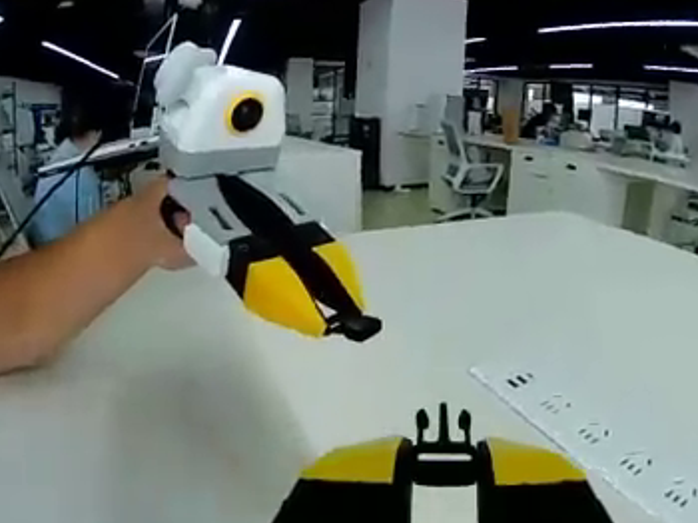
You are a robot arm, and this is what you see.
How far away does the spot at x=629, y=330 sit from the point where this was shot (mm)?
about 379 millimetres
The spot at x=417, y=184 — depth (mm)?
about 4854 millimetres
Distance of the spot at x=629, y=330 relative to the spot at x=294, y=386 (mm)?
about 352 millimetres
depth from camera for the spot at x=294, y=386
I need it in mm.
about 339 millimetres
